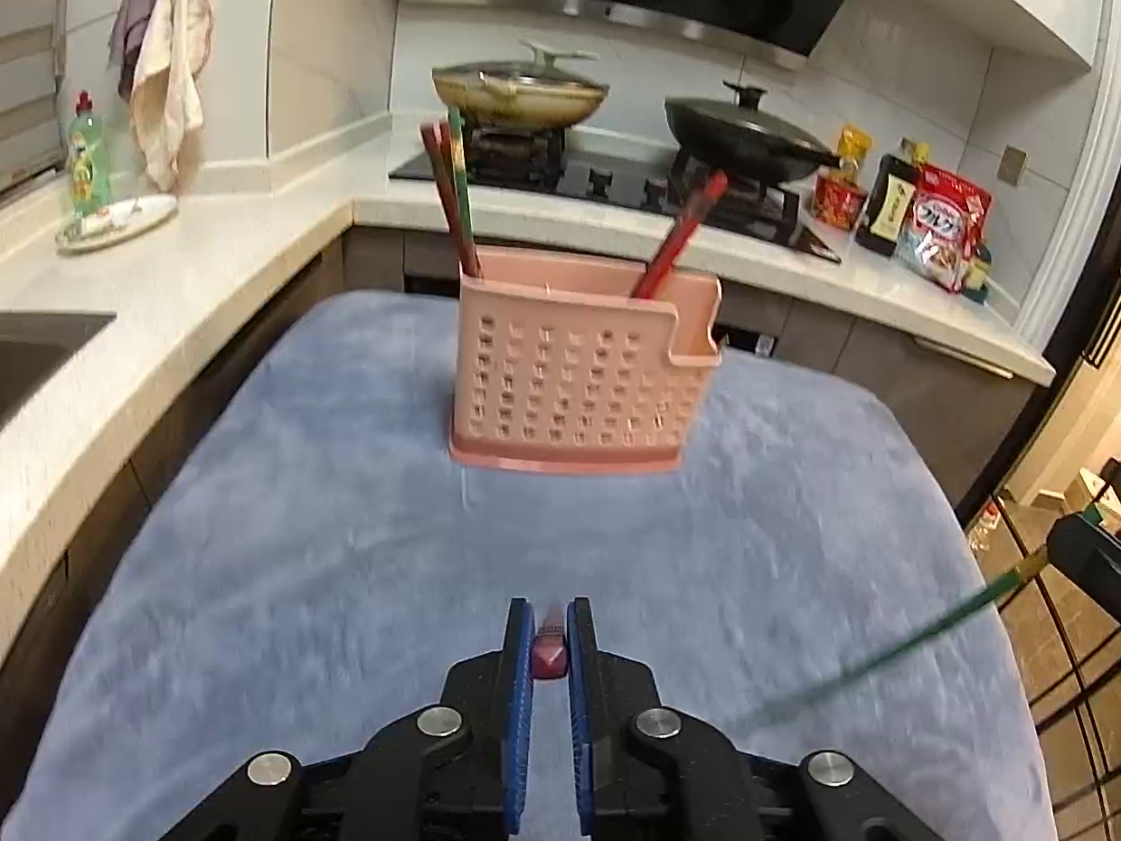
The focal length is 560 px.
[request] Would you mind estimating how wide the pink perforated utensil basket at (575, 377) is? Measure in centimetres. Reply in plain English.
[reply] The true width of the pink perforated utensil basket at (575, 377) is 17.7 cm.
[request] Tell me the distance from the viewpoint to the blue plush cloth at (304, 590). Measure in centimetres. Reply in plain English.
[reply] The distance from the camera to the blue plush cloth at (304, 590) comes out to 30.8 cm.
[request] What's the camera's distance to the stove at (525, 161)? Measure in centimetres. Reply in plain English.
[reply] The depth of the stove at (525, 161) is 88.6 cm.
